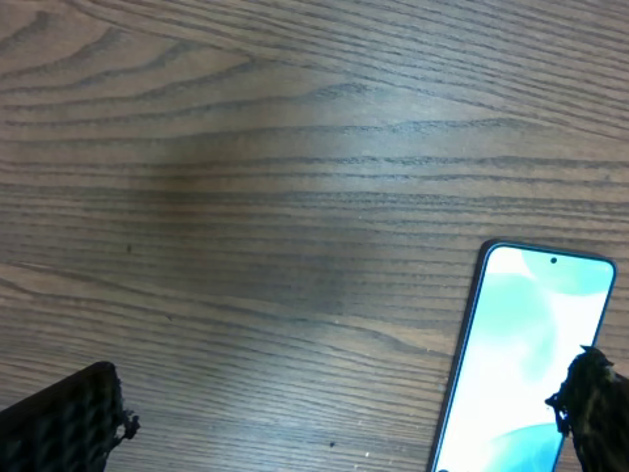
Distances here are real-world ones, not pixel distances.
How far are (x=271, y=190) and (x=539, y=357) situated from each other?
174 millimetres

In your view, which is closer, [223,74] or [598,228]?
[223,74]

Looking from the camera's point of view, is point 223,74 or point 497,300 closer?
point 223,74

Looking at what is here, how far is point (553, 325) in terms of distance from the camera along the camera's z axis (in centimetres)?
22.8

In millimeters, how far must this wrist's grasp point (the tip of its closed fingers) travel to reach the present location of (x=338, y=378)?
152

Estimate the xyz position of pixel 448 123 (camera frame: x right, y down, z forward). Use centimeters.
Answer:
(6.8, -5.6, 21.1)

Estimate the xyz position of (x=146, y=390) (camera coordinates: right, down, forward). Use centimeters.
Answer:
(-9.2, 8.5, 23.7)

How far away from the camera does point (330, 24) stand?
0.199 meters

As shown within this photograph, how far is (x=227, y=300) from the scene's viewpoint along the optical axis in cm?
22.7

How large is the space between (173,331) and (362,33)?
0.178m

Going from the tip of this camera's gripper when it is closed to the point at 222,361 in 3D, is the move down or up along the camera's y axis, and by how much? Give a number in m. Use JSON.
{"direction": "down", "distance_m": 0.034}

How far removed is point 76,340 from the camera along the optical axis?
22.9cm

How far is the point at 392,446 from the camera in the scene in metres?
0.250

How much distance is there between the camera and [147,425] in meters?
0.242

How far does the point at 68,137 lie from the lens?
8.14 inches

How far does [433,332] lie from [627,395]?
0.535 feet

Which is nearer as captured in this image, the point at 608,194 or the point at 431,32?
the point at 431,32

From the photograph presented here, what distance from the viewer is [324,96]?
206 millimetres

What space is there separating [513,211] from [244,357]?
165 mm

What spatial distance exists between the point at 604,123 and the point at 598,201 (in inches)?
1.60

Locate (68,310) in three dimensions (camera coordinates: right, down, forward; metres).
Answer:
(-0.127, 0.039, 0.225)

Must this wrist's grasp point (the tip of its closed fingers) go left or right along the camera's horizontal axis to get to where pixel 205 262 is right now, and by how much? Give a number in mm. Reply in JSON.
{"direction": "left", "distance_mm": 59}

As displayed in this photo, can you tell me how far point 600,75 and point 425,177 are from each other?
0.103 meters

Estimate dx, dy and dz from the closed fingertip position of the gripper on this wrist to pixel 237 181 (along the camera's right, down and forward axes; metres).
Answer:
(-0.041, -0.061, 0.119)

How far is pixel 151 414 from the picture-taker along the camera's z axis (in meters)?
0.240
